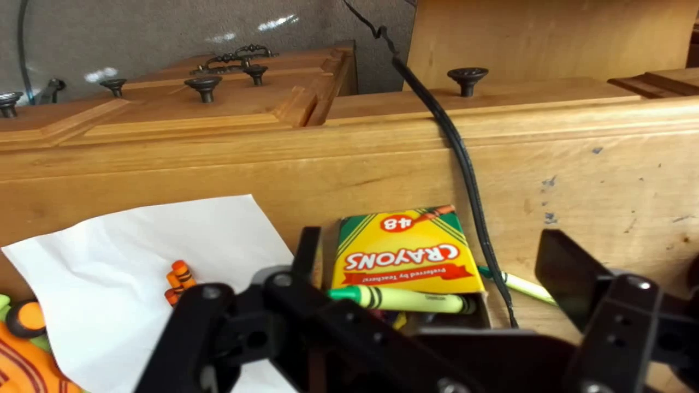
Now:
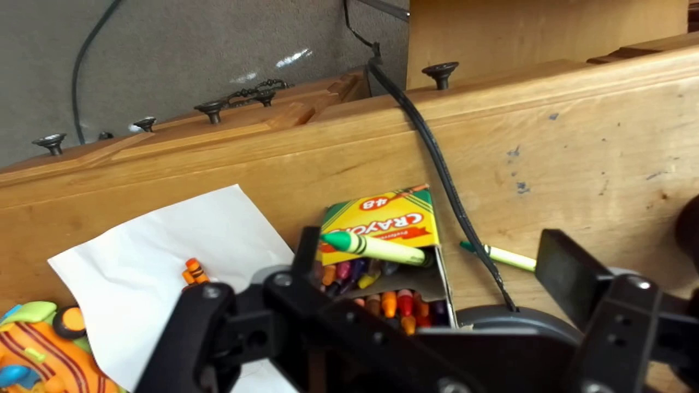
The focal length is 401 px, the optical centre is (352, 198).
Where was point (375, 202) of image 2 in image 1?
[398, 222]
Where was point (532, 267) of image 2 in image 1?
[543, 296]
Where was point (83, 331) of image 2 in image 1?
[42, 329]
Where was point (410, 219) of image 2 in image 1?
[445, 252]
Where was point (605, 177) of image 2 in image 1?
[634, 215]
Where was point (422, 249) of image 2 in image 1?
[466, 295]
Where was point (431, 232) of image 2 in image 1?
[473, 273]
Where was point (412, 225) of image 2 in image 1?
[448, 261]
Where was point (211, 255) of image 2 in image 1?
[202, 258]
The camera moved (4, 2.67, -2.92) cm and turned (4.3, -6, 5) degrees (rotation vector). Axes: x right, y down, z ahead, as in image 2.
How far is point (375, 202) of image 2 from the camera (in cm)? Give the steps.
Same point in image 1: (398, 222)
Lens distortion: small
With the camera's turn undone = (398, 222) rotated by (-4.3, 6, -5) degrees = (445, 247)
Parallax in x = 445 - 375 = 70 px
Pixels from centre = 445 - 352 = 93 px
Depth = (focal length × move right - pixels from centre × move ahead) / parallax = (401 × 4 - 93 × (-2.92)) / 70 = (1604 - (-271.56)) / 70 = 1875.56 / 70 = 26.8 cm
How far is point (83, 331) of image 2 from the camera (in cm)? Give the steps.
Same point in image 1: (42, 329)
Lens distortion: small
With the camera's turn undone = (42, 329) rotated by (-4.3, 6, -5) degrees = (110, 377)
Parallax in y = 377 - 331 = 46 px
Pixels from centre = 377 - 198 = 179 px
Depth = (focal length × move down - pixels from centre × move ahead) / parallax = (401 × 2.67 - 179 × (-2.92)) / 46 = (1070.67 - (-522.68)) / 46 = 1593.35 / 46 = 34.6 cm
